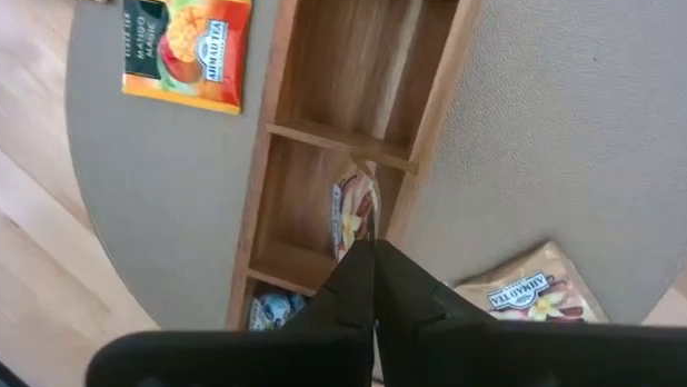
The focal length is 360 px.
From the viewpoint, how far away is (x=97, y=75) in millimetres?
225

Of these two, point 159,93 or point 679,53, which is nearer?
point 679,53

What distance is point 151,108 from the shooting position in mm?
224

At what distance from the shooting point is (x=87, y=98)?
0.231m

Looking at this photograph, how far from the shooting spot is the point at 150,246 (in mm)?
255

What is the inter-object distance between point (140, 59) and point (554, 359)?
0.811 feet

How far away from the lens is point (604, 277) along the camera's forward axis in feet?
0.658

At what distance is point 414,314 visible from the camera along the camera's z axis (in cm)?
6.4

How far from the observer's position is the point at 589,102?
0.179m

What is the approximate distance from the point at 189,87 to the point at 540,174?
0.203 metres

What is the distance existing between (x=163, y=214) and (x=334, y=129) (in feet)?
0.458

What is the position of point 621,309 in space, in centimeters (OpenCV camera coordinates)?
(15.6, 6.5, 20.3)

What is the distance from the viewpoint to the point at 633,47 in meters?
0.169

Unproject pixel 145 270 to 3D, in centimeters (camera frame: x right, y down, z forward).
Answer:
(-14.7, 5.7, 26.2)

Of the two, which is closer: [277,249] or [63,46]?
[277,249]

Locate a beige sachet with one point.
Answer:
[350, 215]

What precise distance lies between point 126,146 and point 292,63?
14.3cm

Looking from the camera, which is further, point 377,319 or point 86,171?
point 86,171
